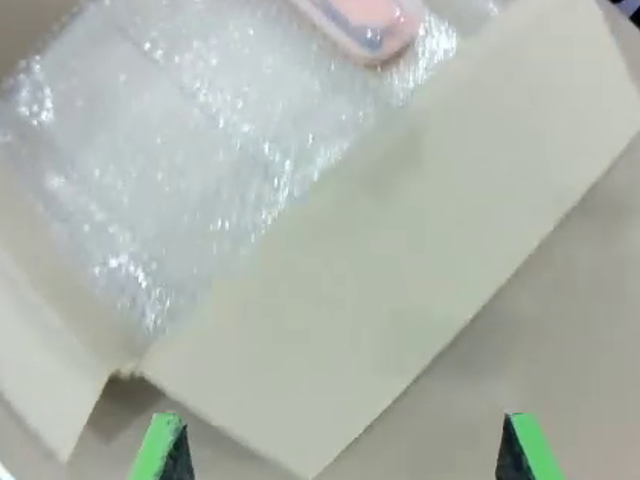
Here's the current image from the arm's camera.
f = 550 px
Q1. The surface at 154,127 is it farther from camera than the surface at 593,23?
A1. yes

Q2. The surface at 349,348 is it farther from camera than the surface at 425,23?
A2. no

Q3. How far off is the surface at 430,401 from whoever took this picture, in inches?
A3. 13.4 inches.

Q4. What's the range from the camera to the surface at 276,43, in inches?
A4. Approximately 14.6 inches.

